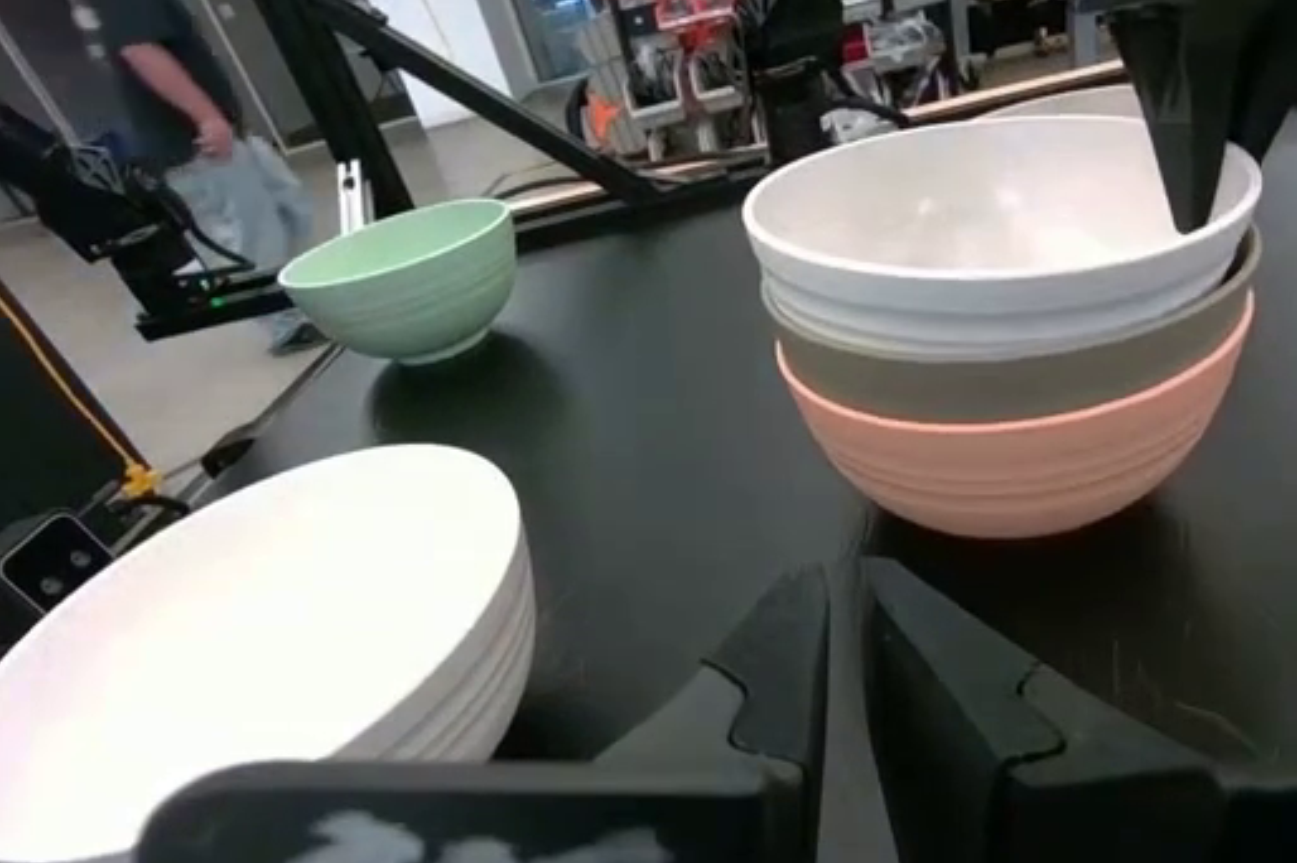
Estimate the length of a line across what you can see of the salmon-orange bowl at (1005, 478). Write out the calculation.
True size ≈ 11.6 cm
Edges: (820, 448), (1214, 410)
Size in pixels = √((1214 - 820)² + (448 - 410)²) = 396 px
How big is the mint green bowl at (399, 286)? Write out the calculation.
True size ≈ 12.8 cm
Edges: (311, 319), (516, 258)
Size in pixels = √((516 - 311)² + (319 - 258)²) = 214 px
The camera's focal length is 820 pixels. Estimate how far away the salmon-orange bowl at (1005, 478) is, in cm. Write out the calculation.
Depth = focal length · true size / size in pixels = 820 · 11.6 / 396 = 24.0 cm
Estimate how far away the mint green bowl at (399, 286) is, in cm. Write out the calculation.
Depth = focal length · true size / size in pixels = 820 · 12.8 / 214 = 49.0 cm
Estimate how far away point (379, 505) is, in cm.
28.7
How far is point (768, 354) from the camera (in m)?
0.447
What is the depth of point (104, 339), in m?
3.739
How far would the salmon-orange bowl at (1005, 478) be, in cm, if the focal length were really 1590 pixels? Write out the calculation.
Depth = focal length · true size / size in pixels = 1590 · 11.6 / 396 = 46.6 cm
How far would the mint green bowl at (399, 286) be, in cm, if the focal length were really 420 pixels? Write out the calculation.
Depth = focal length · true size / size in pixels = 420 · 12.8 / 214 = 25.1 cm
